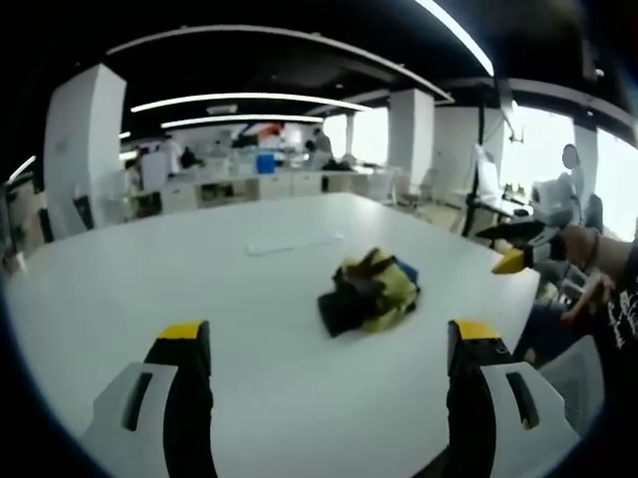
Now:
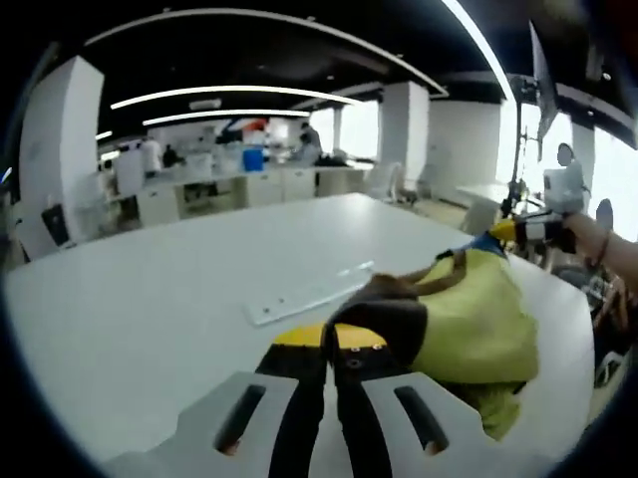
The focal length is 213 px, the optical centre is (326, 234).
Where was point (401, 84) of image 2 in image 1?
[406, 91]
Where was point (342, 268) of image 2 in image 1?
[310, 234]
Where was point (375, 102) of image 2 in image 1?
[385, 108]
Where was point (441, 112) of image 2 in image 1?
[446, 118]
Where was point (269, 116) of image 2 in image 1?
[284, 121]
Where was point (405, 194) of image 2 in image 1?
[408, 198]
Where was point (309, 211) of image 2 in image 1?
[302, 204]
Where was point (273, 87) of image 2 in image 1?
[286, 94]
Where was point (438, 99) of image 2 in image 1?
[443, 105]
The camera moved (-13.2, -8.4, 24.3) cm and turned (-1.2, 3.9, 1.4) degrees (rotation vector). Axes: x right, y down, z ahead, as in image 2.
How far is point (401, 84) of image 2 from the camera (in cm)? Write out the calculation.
Match in image 1: (406, 91)
Lens distortion: too large to triangulate
Depth ≈ 336.4 cm
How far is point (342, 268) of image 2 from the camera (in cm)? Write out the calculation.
Match in image 1: (310, 234)
Lens distortion: small
With the camera's turn undone = (310, 234) rotated by (1.2, -3.9, -1.4) degrees = (295, 230)
Disparity in x = 295 − 342 = -47 px
Pixels from centre = 295 − 326 = -31 px
Depth = (focal length × move right − pixels from centre × move ahead) ÷ disparity = (213 × (-13.2) − (-31) × 24.3) ÷ (-47) = (-2811.6 − (-753.3)) ÷ (-47) = -2058.3 ÷ (-47) = 43.8 cm
